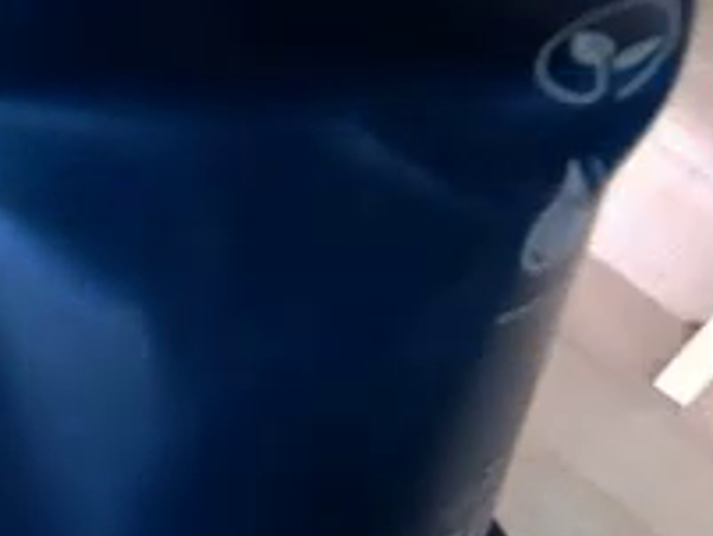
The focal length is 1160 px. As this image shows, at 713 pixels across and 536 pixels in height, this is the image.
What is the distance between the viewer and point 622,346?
2.043ft

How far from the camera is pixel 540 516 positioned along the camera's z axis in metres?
0.46

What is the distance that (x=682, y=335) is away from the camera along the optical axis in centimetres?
66.9

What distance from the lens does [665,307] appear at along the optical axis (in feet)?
2.28

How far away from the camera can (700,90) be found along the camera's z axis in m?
0.68
